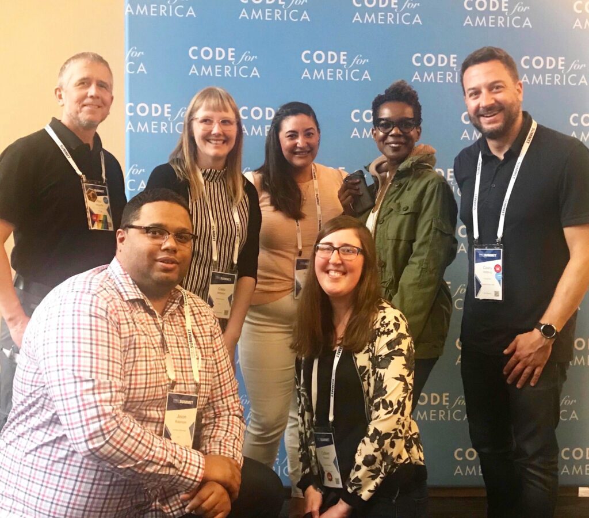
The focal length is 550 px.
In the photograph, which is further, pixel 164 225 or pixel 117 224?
pixel 117 224

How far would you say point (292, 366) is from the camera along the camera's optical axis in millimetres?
2678

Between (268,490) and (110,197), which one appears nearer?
(268,490)

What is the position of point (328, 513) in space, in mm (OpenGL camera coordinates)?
(120, -889, -1920)

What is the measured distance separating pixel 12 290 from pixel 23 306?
0.50ft

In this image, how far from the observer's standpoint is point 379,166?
276 centimetres

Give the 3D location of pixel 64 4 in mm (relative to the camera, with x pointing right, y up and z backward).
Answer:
(-1283, 1418, -3061)

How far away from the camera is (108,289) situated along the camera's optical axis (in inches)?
69.3

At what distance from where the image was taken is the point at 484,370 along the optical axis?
2.43 meters

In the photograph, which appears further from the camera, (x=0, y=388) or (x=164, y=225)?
(x=0, y=388)

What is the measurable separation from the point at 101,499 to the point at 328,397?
823 mm

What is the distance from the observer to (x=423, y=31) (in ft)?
9.48

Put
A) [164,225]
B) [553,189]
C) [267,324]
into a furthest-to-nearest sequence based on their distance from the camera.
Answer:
[267,324] > [553,189] > [164,225]

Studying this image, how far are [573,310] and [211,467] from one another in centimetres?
159

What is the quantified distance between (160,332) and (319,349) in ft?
1.93

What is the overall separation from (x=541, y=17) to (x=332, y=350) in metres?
2.16

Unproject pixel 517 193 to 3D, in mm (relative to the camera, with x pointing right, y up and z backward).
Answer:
(931, 273, -2295)

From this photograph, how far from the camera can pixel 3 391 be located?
2.52m

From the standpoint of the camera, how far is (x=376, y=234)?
2510 mm

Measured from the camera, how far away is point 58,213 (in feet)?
7.61

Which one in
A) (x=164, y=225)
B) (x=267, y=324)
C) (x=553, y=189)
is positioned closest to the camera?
(x=164, y=225)

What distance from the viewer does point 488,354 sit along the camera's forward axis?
2416mm

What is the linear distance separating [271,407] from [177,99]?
1.62 meters
